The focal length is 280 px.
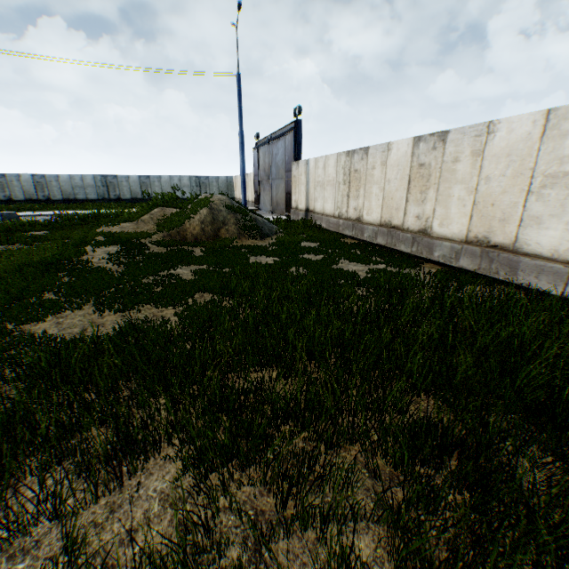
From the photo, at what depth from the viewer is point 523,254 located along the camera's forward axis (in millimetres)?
6457

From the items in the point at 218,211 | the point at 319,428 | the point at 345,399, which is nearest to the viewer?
the point at 319,428

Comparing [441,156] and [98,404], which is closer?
[98,404]

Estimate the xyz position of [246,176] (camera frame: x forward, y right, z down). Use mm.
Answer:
(31609, -4198, -12002)

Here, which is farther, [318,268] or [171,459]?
[318,268]

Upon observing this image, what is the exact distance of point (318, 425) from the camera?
2.72m

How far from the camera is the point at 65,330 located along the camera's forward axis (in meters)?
4.83

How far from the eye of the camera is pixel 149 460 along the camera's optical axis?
252 centimetres

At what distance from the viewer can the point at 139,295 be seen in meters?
5.89

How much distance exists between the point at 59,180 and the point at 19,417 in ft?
135

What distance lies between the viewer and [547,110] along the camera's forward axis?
5766mm

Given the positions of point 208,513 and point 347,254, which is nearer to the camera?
point 208,513

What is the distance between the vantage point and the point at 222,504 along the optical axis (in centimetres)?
220

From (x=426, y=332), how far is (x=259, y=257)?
21.5ft

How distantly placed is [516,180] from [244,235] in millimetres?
9268

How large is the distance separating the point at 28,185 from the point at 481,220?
143 feet

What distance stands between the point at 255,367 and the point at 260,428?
1397mm

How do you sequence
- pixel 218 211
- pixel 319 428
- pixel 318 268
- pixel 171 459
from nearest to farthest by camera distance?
pixel 171 459
pixel 319 428
pixel 318 268
pixel 218 211

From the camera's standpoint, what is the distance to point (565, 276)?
5.74 m

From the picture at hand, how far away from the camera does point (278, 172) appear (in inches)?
866

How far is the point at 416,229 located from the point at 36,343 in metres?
9.91

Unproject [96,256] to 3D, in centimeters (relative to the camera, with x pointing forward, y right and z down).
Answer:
(809, -534, -80)

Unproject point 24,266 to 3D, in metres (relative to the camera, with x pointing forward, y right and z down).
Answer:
(7.52, -6.88, -0.48)
